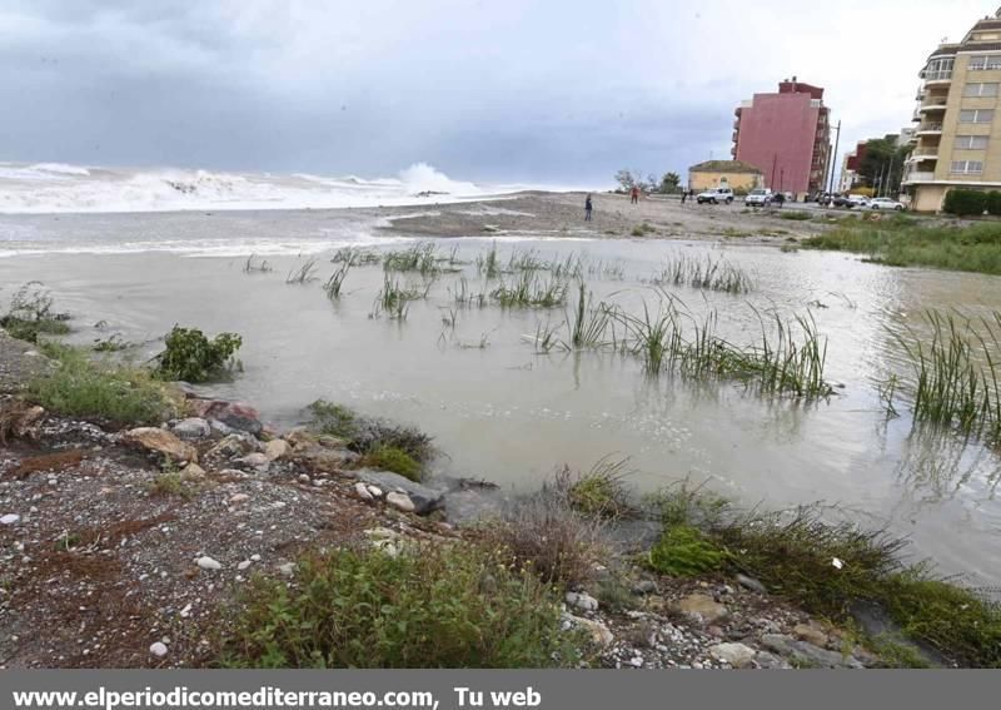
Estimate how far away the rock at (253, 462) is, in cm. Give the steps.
Endpoints: (234, 460), (269, 465)
True size ≈ 26.8 cm
Size in pixels = √((269 - 234)² + (465 - 460)²) = 35 px
Focal length ≈ 680 px
Distance = focal length · true size / size in pixels = 680 · 26.8 / 35 = 520.7 cm
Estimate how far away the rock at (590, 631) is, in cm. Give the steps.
Endpoints: (564, 613), (612, 643)
True size ≈ 27.5 cm
Size in pixels = √((612 - 564)² + (643 - 613)²) = 57 px
Distance = focal length · true size / size in pixels = 680 · 27.5 / 57 = 328.1 cm
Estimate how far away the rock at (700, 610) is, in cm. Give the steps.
Endpoints: (682, 597), (720, 620)
True size ≈ 26.1 cm
Size in pixels = √((720 - 682)² + (620 - 597)²) = 44 px
Distance = focal length · true size / size in pixels = 680 · 26.1 / 44 = 403.4 cm
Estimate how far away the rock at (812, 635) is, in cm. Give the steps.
Endpoints: (793, 627), (828, 640)
True size ≈ 21.2 cm
Size in pixels = √((828 - 793)² + (640 - 627)²) = 37 px
Distance = focal length · true size / size in pixels = 680 · 21.2 / 37 = 389.6 cm
